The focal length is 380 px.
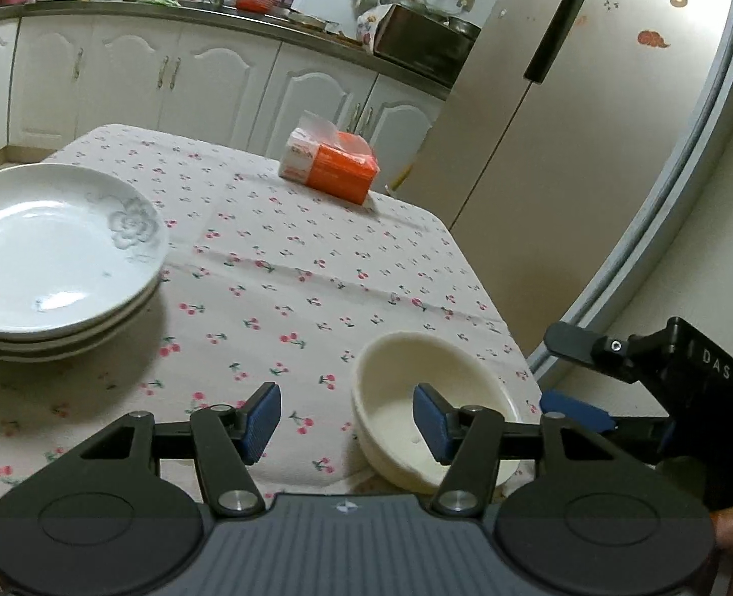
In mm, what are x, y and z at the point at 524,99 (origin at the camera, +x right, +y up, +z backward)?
(357, 443, -703)

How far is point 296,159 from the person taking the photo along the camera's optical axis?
481 mm

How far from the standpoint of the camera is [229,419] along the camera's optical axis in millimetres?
97

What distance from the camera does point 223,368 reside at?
0.785ft

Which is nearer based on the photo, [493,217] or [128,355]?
[128,355]

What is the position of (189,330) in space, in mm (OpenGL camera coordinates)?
(-127, -23, -249)

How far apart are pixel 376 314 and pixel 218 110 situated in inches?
46.20

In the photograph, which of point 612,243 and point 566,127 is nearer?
point 612,243

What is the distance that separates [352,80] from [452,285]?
41.88 inches

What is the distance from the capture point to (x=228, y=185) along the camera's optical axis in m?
0.436

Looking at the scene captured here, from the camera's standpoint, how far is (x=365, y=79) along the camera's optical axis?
3.949 feet

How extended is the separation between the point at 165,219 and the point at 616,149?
639mm

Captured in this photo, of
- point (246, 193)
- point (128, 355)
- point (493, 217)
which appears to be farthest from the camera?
point (493, 217)

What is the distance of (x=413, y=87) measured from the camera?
49.47 inches

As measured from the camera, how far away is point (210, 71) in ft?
3.413

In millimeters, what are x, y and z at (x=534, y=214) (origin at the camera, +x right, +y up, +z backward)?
(321, 158, -654)

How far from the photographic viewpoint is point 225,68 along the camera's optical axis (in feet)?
3.449

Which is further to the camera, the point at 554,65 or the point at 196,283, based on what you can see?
the point at 554,65

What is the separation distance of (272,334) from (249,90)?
3.879ft

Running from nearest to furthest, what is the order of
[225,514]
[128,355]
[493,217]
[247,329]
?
[225,514], [128,355], [247,329], [493,217]

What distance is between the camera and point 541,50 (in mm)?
641

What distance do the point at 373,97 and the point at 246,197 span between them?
1046mm

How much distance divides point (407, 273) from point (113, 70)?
4.266ft
